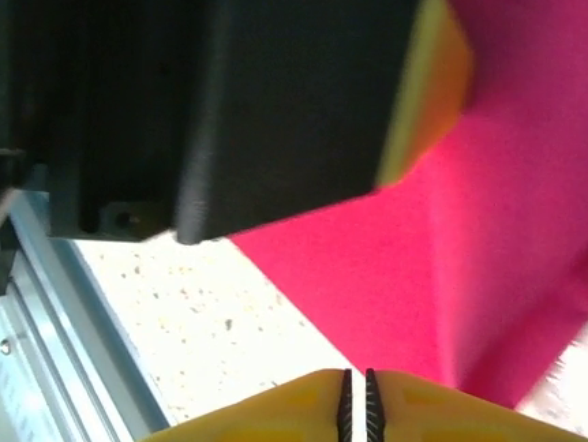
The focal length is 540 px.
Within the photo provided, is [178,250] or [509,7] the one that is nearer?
[509,7]

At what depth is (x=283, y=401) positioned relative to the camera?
7.7cm

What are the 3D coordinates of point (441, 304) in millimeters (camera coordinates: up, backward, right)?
(-22, -135, 38)

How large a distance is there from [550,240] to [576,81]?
1.36 inches

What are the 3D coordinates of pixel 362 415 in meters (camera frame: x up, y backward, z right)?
(-0.057, -0.159, 0.020)

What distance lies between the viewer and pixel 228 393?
0.205 meters

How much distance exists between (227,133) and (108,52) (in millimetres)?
21

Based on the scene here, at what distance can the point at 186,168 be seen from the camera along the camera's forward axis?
0.088m

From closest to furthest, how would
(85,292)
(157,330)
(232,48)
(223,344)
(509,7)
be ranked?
(232,48)
(509,7)
(223,344)
(157,330)
(85,292)

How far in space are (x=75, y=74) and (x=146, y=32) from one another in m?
0.012

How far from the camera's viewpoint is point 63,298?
307 millimetres

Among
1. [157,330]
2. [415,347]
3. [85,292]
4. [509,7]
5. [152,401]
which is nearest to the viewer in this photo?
[509,7]

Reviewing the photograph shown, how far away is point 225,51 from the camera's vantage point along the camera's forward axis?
0.079 metres

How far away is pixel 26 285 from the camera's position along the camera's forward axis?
0.339 metres

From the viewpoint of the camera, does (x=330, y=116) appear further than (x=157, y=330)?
No

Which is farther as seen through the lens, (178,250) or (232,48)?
(178,250)

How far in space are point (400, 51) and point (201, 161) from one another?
1.46 inches

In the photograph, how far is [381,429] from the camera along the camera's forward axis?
0.070 m

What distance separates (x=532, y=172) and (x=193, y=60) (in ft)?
0.249

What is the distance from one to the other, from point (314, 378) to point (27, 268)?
0.297 m

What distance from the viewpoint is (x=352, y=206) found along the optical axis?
0.152 meters

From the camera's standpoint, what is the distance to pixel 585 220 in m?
0.107

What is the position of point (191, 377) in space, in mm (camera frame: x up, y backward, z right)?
(-62, -222, -40)
